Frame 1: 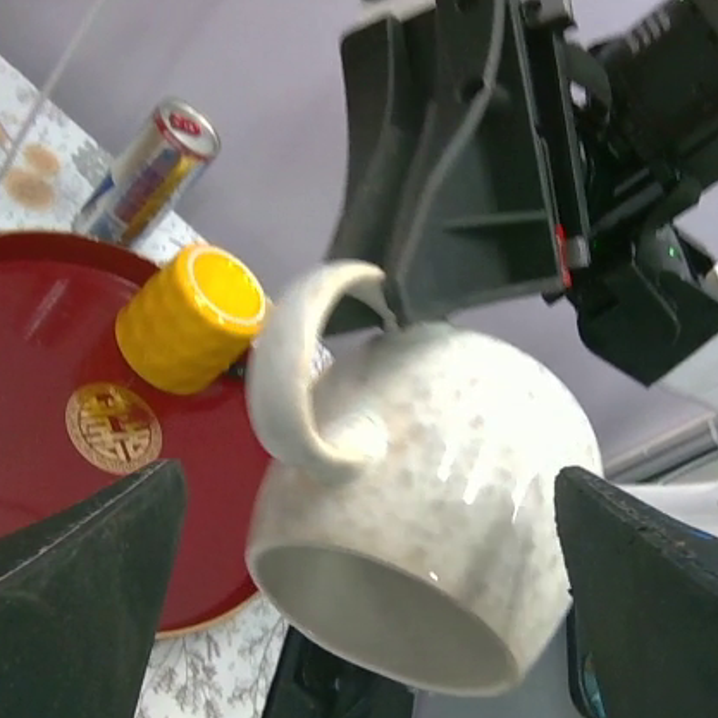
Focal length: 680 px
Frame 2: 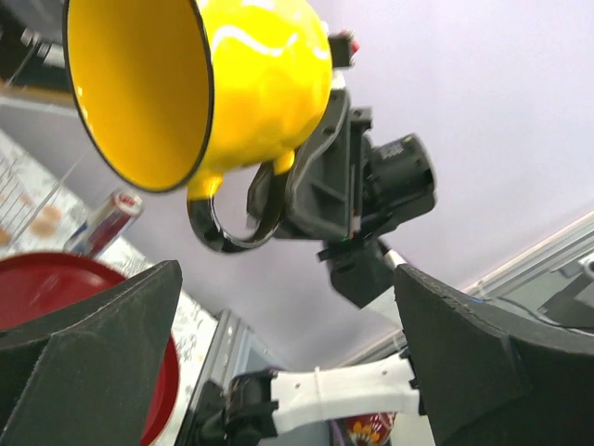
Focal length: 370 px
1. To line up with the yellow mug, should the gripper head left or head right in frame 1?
left
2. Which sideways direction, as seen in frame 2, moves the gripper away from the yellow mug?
right
